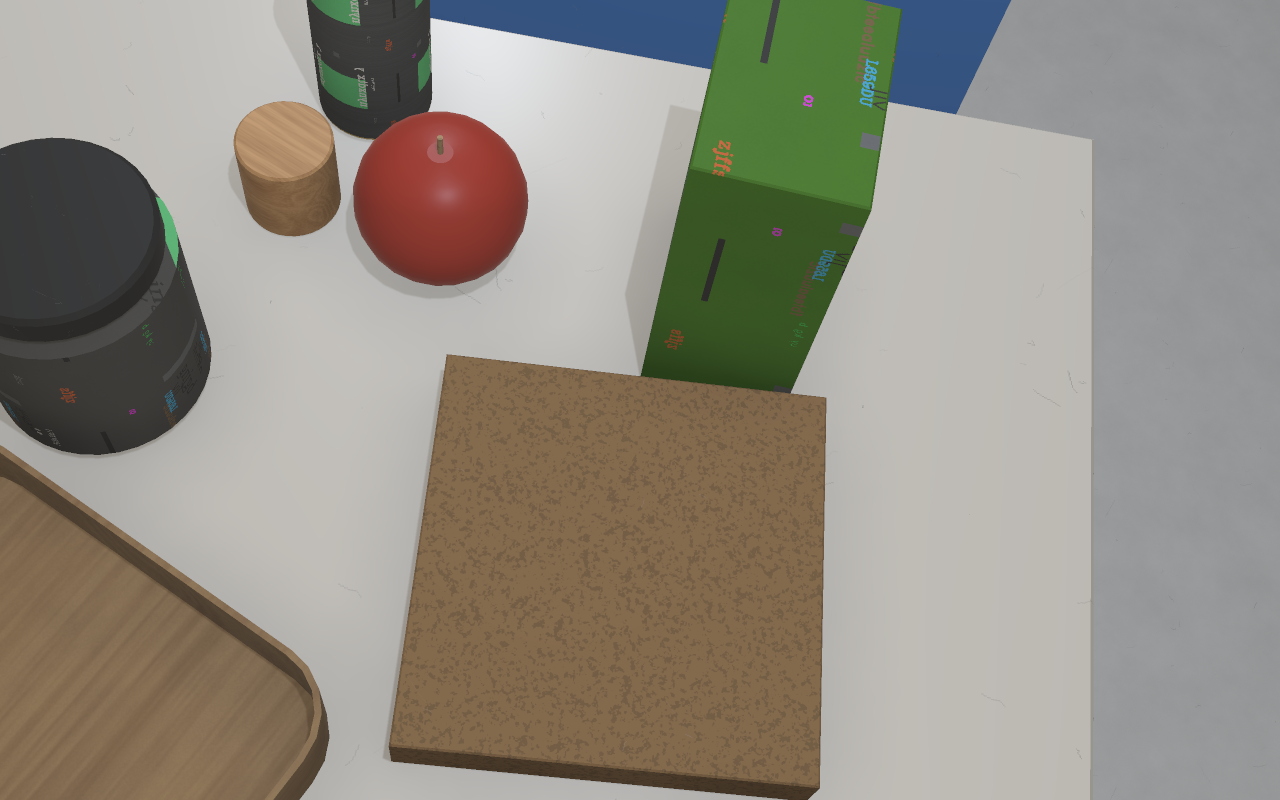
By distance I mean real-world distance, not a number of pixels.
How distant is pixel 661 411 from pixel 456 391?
0.086 metres

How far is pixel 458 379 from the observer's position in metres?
0.624

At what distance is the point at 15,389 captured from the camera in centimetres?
56.7

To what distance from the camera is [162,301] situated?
21.88 inches

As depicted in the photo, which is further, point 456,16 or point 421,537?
point 456,16

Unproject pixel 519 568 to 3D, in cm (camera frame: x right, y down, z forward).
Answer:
(-4.8, 6.7, 59.0)

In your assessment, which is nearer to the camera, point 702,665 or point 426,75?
point 702,665

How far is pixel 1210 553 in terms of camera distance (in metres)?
1.521

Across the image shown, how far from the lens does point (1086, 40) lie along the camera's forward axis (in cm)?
181.1

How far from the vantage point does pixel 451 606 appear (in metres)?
0.581

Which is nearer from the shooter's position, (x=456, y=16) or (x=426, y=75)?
(x=426, y=75)

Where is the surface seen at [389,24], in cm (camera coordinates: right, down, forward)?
(-10.6, -15.9, 63.1)

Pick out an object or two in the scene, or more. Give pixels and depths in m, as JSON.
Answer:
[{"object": "jar", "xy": [93, 301], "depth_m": 0.529}, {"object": "cylinder", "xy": [288, 168], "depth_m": 0.639}]

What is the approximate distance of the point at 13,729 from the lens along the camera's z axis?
1.854ft

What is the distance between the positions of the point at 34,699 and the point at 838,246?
350mm

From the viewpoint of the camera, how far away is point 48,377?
1.810ft

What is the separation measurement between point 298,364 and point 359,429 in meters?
0.041

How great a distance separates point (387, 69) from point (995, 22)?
548 mm
